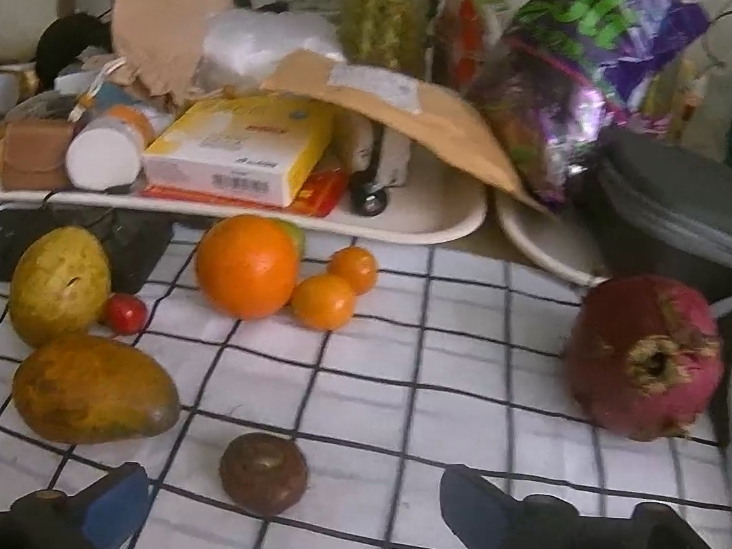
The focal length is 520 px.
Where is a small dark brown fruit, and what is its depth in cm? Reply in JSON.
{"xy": [262, 470], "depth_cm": 18.7}
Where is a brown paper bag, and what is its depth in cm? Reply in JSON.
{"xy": [423, 110], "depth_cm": 29.0}
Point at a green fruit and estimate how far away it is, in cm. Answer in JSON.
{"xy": [60, 290], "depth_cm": 22.2}
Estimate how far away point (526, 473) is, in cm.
20.1
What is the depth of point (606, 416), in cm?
19.7
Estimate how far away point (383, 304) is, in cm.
27.2
